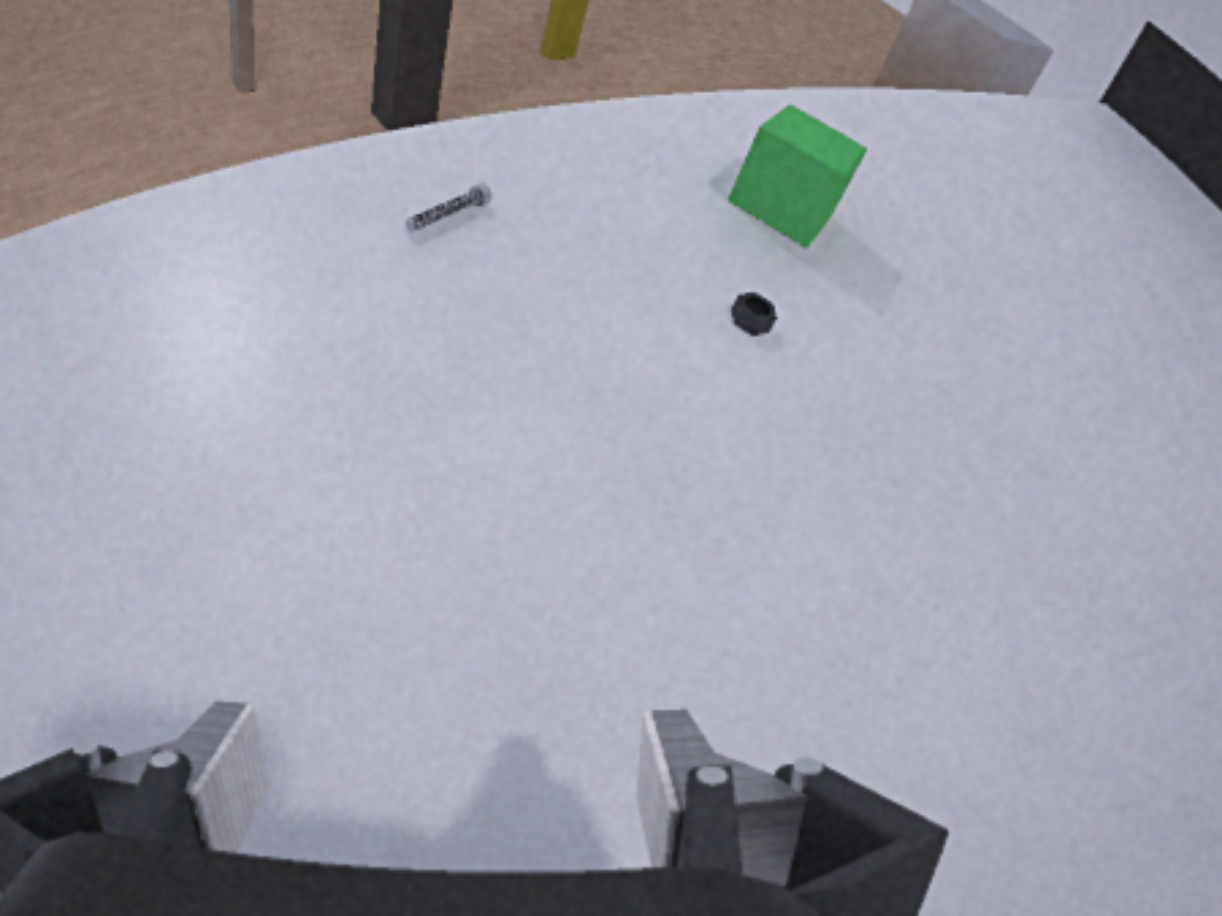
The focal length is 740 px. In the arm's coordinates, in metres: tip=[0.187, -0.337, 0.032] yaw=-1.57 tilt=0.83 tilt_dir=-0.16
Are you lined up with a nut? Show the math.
Nut: at (754, 307)
Where the gripper would land if lowered straight down: (429, 797)
Error right in the image ≈ 0.119 m
Error up in the image ≈ 0.188 m
Image right, in the arm's axes = (cos(yaw), sin(yaw)) = (cos(-1.57), sin(-1.57)) = (0.001, -1.000)
Image up, in the arm's axes = (-sin(yaw), cos(yaw)) = (1.000, 0.001)
Move = error right × image right + error up × image up = 0.119 × (0.001, -1.000) + 0.188 × (1.000, 0.001) = (0.188, -0.119) m
Goal = tip + move = (0.187, -0.337) + (0.188, -0.119) = (0.375, -0.456) m
Distance to move = √(0.188² + (-0.119)²) = 0.222 m
Lined up (within 0.02 m)? 0.222 ≥ 0.02, so no
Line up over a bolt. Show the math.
Bolt: at (443, 212)
Where the gripper would land if lowered straight down: (429, 797)
Error right in the image ≈ -0.011 m
Error up in the image ≈ 0.215 m
Image right, in the arm's axes = (cos(yaw), sin(yaw)) = (cos(-1.57), sin(-1.57)) = (0.001, -1.000)
Image up, in the arm's axes = (-sin(yaw), cos(yaw)) = (1.000, 0.001)
Move = error right × image right + error up × image up = -0.011 × (0.001, -1.000) + 0.215 × (1.000, 0.001) = (0.215, 0.011) m
Goal = tip + move = (0.187, -0.337) + (0.215, 0.011) = (0.402, -0.326) m
Distance to move = √(0.215² + 0.011²) = 0.215 m
Lined up before moving (within 0.02 m)? 0.215 ≥ 0.02, so no
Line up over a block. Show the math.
Block: at (795, 174)
Where the gripper would land if lowered straight down: (429, 797)
Error right in the image ≈ 0.145 m
Error up in the image ≈ 0.256 m
Image right, in the arm's axes = (cos(yaw), sin(yaw)) = (cos(-1.57), sin(-1.57)) = (0.001, -1.000)
Image up, in the arm's axes = (-sin(yaw), cos(yaw)) = (1.000, 0.001)
Move = error right × image right + error up × image up = 0.145 × (0.001, -1.000) + 0.256 × (1.000, 0.001) = (0.256, -0.145) m
Goal = tip + move = (0.187, -0.337) + (0.256, -0.145) = (0.443, -0.482) m
Distance to move = √(0.256² + (-0.145)²) = 0.294 m
Lined up before moving (within 0.02 m)? 0.294 ≥ 0.02, so no
